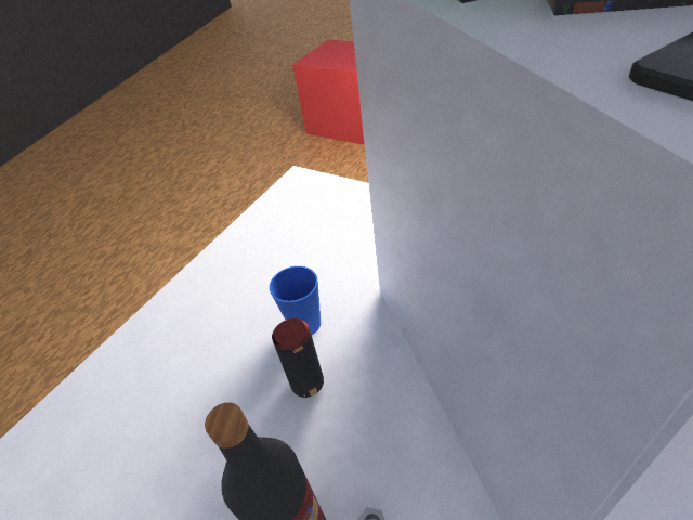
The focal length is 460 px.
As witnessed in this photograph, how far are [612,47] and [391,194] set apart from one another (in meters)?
0.335

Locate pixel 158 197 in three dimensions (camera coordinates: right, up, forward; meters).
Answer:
(-1.030, 0.341, 2.504)

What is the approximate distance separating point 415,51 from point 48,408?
0.771 metres

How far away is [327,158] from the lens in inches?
101.62

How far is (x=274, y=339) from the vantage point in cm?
61.9

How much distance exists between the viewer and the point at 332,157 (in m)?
2.582

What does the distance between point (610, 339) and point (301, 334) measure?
423 mm

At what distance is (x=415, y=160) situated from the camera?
461 millimetres

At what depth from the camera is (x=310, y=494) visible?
47.6 centimetres

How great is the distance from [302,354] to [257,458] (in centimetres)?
23.7

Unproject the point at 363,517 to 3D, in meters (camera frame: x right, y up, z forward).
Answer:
(0.020, -0.313, 0.555)

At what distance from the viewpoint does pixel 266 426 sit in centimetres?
67.3

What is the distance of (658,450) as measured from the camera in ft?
0.816

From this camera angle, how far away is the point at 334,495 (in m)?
0.593

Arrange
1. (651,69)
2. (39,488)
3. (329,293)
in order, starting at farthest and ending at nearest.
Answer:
(329,293) → (39,488) → (651,69)

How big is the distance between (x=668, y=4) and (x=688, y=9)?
0.011 m

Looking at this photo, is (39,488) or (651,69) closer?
(651,69)

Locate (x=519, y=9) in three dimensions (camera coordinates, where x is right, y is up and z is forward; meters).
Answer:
(0.121, 0.176, 0.321)

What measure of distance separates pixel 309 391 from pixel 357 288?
0.230 metres

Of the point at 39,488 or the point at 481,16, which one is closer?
the point at 481,16

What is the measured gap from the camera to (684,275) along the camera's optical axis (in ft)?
0.638

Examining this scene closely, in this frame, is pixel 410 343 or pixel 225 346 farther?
pixel 225 346

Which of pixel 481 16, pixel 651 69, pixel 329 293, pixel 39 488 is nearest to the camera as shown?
pixel 651 69
